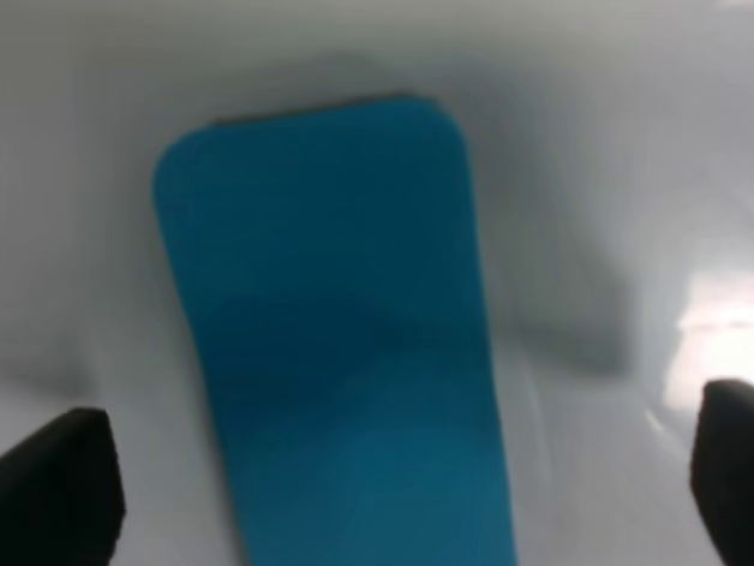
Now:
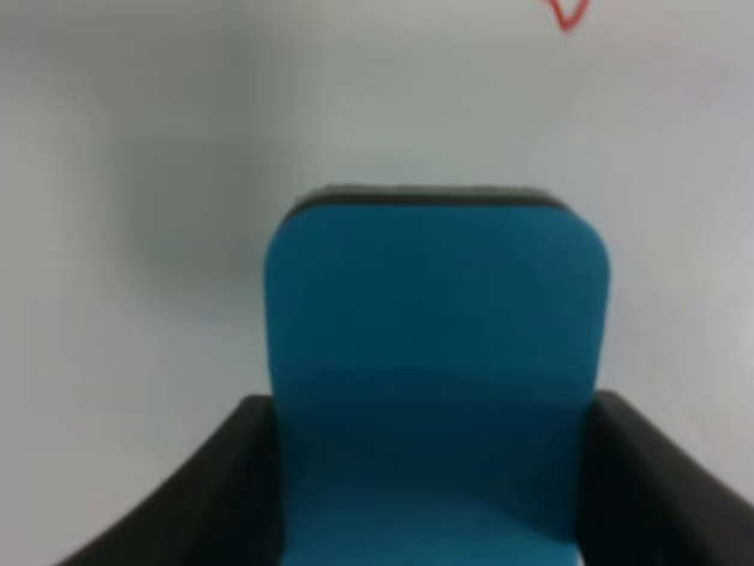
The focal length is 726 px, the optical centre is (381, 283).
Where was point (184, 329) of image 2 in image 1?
out of view
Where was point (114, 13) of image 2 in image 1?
out of view
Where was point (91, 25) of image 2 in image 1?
out of view
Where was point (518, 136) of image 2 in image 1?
out of view
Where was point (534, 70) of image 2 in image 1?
out of view
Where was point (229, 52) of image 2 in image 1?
out of view
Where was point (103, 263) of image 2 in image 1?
out of view
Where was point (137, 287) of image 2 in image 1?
out of view
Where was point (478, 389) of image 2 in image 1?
moved
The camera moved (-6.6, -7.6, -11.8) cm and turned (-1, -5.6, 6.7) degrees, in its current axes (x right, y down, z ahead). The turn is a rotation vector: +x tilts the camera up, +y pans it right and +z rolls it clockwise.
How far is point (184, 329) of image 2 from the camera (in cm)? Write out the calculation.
Match in image 1: out of view, so can't triangulate
Estimated depth ≈ 25.1 cm
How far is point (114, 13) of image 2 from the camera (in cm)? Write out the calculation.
Match in image 1: out of view, so can't triangulate
Estimated depth ≈ 21.6 cm
